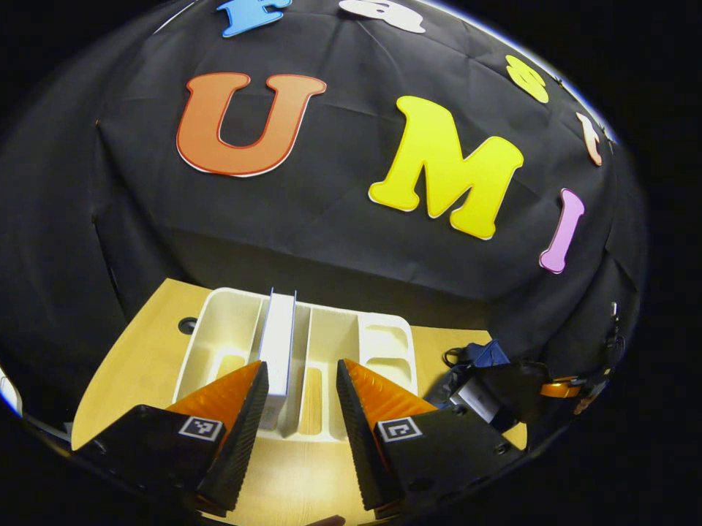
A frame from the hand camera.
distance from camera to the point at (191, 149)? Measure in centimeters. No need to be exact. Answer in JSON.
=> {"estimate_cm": 33}
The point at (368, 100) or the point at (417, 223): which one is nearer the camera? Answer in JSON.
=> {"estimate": "point at (368, 100)"}
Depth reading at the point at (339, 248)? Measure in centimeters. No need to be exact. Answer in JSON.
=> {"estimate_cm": 49}
